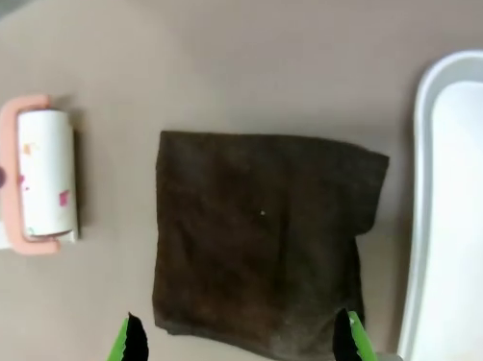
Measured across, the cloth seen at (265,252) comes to 15.4 cm.
